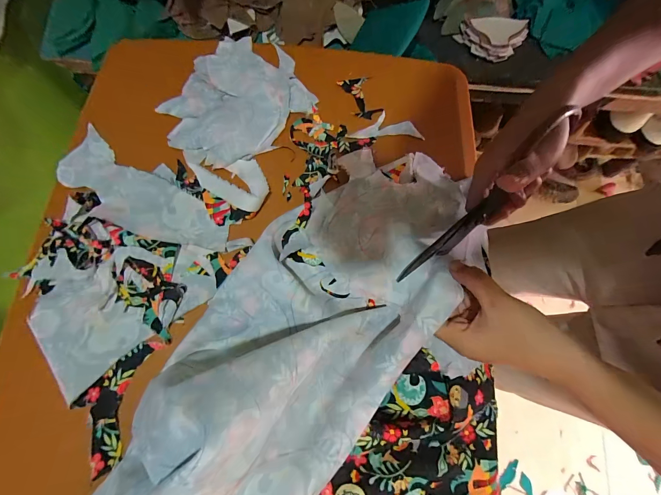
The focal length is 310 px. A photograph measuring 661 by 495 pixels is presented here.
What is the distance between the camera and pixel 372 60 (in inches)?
15.53

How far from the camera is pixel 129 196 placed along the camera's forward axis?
0.335 metres

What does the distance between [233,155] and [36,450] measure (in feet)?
1.308

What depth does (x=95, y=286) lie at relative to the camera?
317 mm

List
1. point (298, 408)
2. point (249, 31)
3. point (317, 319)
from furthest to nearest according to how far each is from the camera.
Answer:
point (249, 31) → point (317, 319) → point (298, 408)

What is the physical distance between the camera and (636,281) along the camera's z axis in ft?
1.239

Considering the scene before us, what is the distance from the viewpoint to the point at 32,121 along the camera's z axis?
635 mm

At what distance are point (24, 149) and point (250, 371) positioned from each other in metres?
0.787

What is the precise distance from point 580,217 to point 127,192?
61.5 centimetres

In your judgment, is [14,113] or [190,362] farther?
[14,113]

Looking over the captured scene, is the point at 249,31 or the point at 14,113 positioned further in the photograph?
the point at 14,113

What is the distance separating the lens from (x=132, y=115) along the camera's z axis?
19.98 inches

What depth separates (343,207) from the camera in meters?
0.332

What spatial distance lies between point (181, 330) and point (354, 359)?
17.6 centimetres

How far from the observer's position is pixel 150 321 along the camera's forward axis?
31.0 cm

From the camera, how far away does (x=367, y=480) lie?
258mm

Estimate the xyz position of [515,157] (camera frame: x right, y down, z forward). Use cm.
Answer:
(14.7, -7.2, 24.5)

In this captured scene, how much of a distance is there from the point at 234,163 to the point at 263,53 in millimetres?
166

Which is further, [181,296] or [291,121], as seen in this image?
[291,121]

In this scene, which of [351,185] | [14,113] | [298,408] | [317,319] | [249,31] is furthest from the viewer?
[14,113]

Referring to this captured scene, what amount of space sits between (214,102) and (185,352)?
0.288 metres

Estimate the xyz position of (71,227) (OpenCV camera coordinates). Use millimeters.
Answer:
(-265, -20, 315)

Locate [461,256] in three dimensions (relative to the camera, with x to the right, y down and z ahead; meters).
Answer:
(0.138, 0.009, 0.326)
